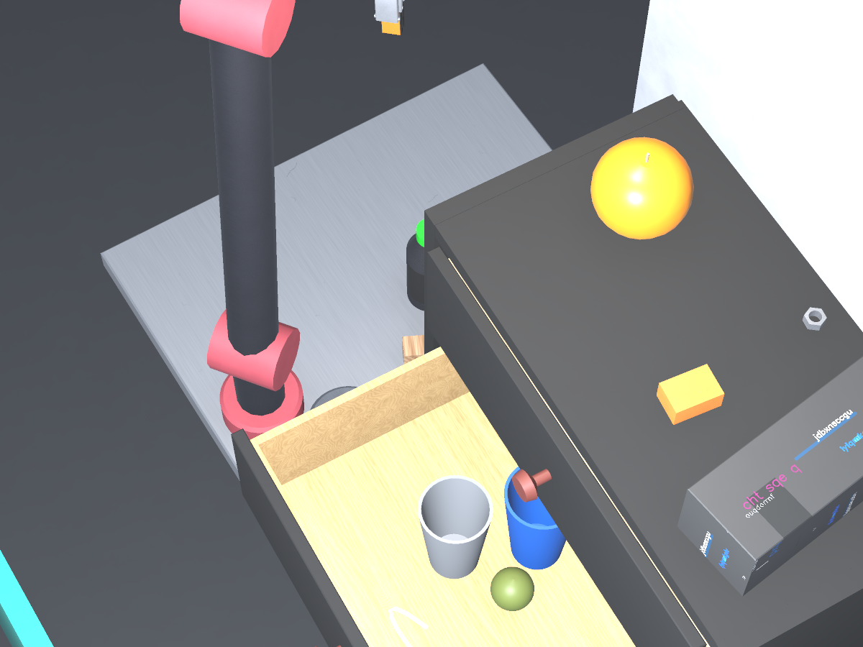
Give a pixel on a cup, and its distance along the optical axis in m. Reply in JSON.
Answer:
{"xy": [454, 520], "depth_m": 1.771}

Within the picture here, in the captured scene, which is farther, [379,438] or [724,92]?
[724,92]

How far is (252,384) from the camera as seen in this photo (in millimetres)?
1950

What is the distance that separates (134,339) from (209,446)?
0.216 m

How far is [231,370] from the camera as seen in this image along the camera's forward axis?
191.9cm

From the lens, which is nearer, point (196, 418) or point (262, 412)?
point (262, 412)

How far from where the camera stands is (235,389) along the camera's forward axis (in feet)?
6.541

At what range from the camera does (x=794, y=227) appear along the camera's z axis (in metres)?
2.354

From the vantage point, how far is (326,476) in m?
1.825

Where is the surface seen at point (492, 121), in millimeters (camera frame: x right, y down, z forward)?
(71, -234, 2240)

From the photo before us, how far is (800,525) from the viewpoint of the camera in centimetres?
140.8

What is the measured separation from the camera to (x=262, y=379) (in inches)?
75.20

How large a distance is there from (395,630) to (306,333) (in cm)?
45.2

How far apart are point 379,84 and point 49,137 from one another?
0.532 metres

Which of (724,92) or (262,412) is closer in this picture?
(262,412)

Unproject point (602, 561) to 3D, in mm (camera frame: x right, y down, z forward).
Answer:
(138, 193, 1566)

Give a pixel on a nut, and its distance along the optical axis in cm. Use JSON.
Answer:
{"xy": [816, 313], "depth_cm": 157.3}

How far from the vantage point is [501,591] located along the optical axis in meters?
1.730

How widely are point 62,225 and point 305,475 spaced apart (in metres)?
1.277
